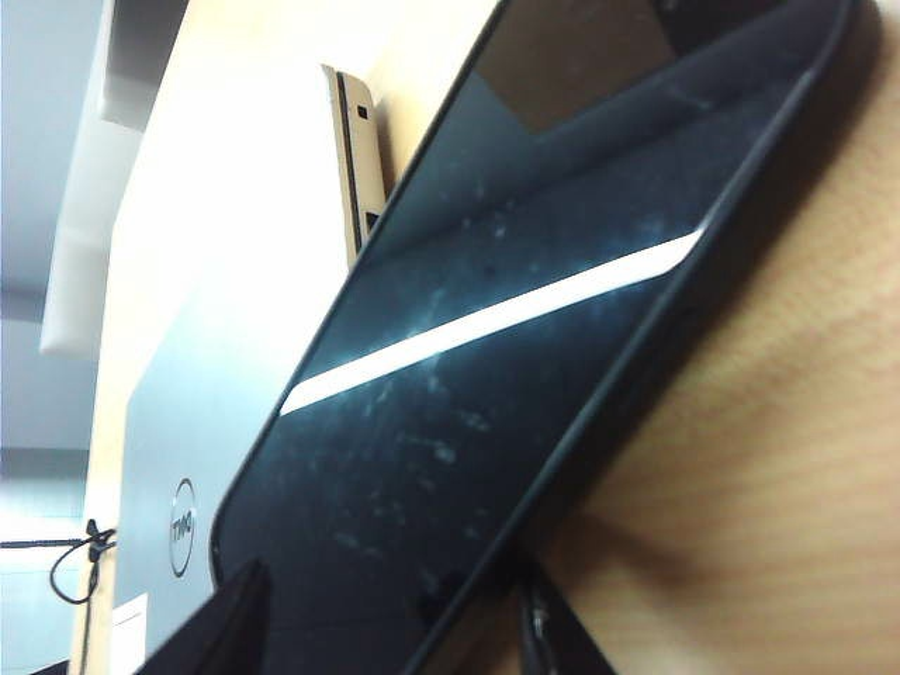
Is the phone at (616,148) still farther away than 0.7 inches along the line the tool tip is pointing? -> Yep.
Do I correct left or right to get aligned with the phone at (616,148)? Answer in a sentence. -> In this image, the phone at (616,148) sits on the gripper's right.
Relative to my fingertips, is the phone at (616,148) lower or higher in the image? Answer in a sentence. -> In the image, the phone at (616,148) appears higher than the fingertips.
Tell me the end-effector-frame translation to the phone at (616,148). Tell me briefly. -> Go 1.3 inches right, 2.1 inches up and 1.5 inches forward.
